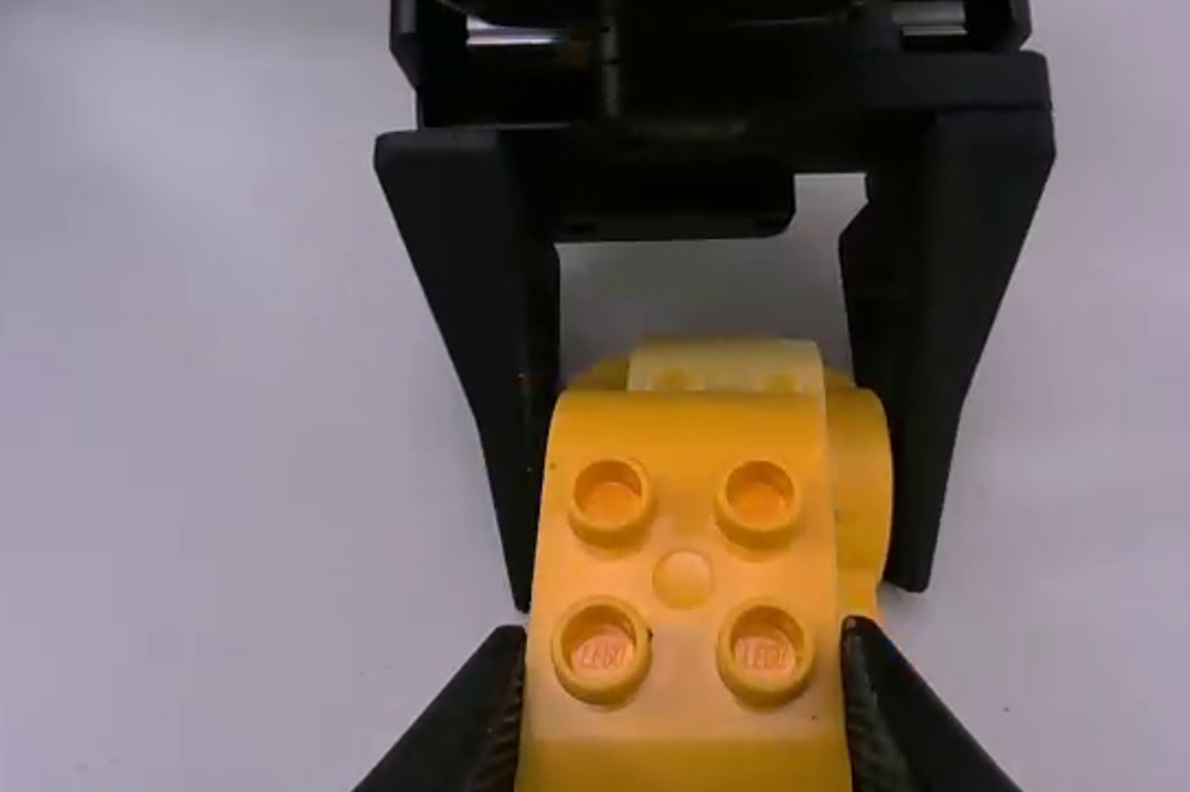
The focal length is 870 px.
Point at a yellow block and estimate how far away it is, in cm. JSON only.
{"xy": [719, 510], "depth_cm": 9.0}
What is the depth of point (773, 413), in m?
0.099
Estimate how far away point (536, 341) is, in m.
0.132
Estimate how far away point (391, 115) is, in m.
0.243
